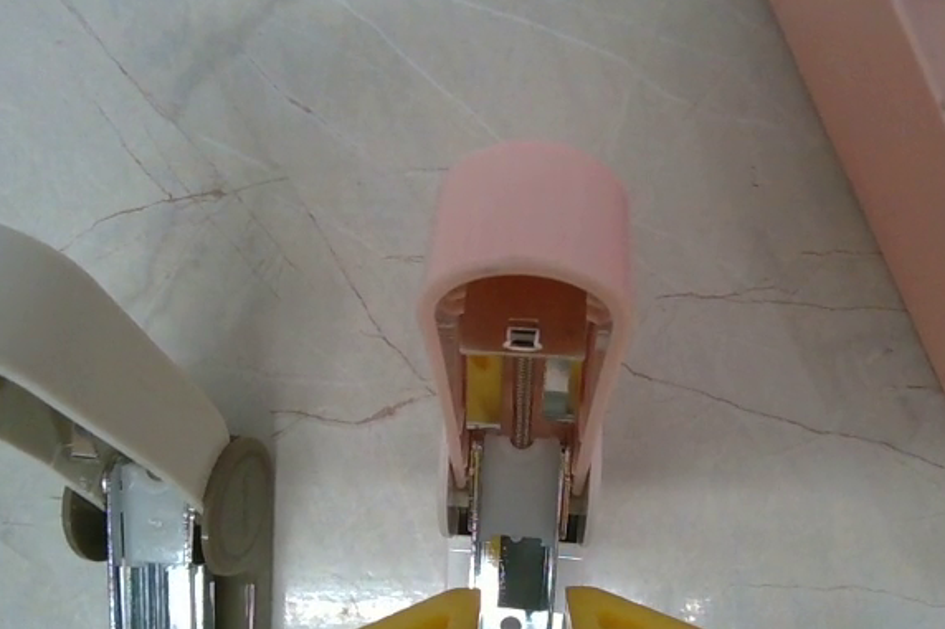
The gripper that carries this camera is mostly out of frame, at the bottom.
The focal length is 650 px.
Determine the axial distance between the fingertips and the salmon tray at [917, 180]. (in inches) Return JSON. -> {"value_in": 1.1}
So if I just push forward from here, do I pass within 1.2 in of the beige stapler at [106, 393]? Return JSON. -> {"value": false}
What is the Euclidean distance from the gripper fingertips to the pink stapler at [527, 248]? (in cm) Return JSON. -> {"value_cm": 5.8}
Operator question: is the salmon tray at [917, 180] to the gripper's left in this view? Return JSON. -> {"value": false}
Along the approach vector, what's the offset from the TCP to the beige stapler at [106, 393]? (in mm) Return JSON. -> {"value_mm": 7}
